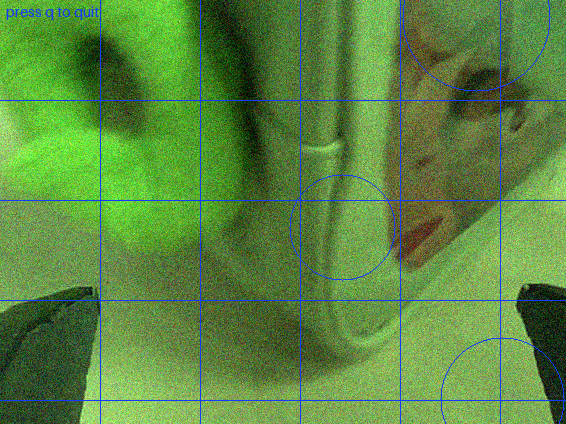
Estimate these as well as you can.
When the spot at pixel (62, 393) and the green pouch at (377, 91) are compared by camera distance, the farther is the green pouch at (377, 91).
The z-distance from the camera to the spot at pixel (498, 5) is 128 mm.
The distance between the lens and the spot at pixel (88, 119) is 129 mm.
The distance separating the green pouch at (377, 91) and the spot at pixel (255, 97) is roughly 23 mm.
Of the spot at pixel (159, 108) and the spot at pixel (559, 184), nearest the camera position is the spot at pixel (159, 108).
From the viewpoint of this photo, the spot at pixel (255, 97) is 119 mm away.
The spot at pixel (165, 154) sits 118 mm from the camera.
